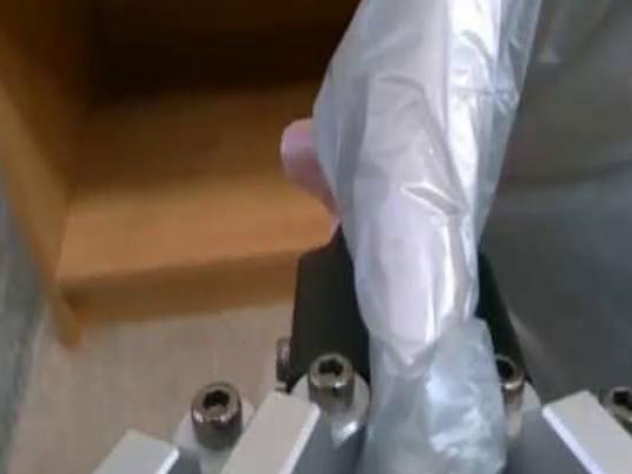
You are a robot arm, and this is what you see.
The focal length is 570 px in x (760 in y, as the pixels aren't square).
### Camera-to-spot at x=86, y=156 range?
576mm

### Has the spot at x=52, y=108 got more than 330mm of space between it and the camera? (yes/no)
yes

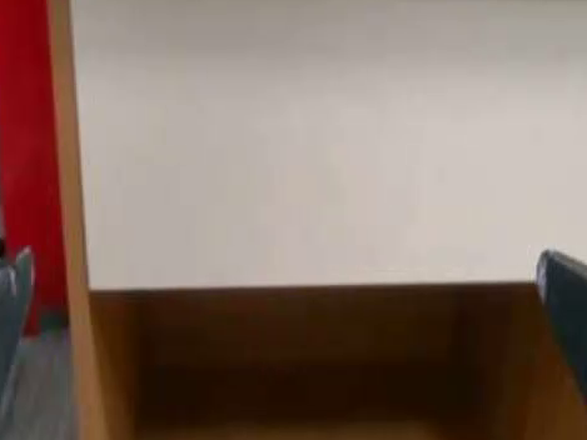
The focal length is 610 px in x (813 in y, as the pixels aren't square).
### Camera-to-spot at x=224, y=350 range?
720mm

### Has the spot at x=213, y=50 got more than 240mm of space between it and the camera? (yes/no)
yes

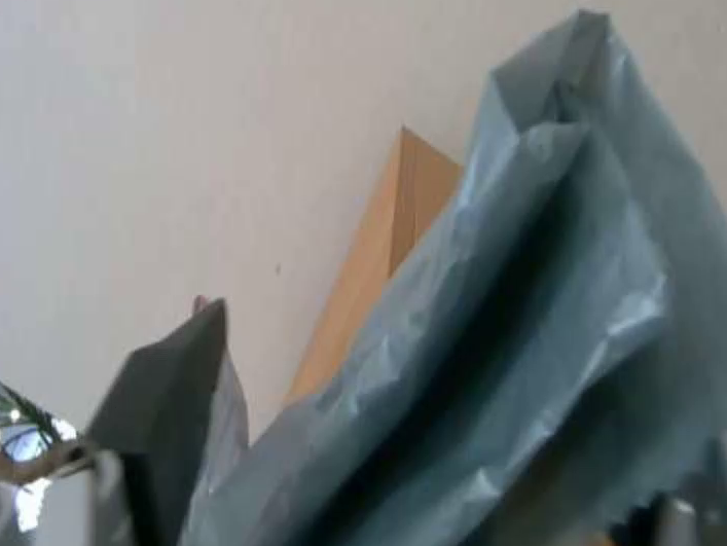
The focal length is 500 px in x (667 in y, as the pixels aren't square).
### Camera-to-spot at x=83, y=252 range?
491mm

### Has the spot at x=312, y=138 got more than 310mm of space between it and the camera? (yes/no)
yes

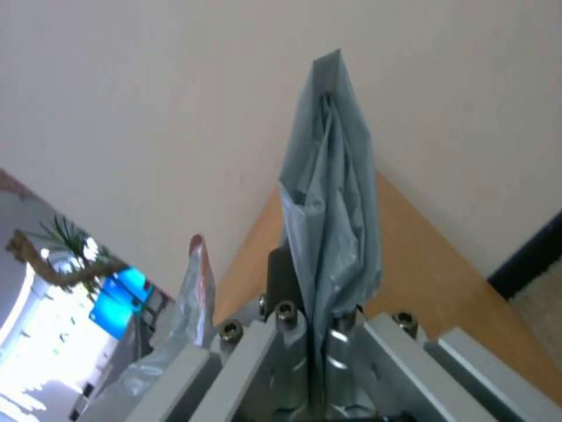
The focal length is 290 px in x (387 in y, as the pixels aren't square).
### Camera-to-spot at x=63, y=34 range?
446mm

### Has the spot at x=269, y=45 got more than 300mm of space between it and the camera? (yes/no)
yes

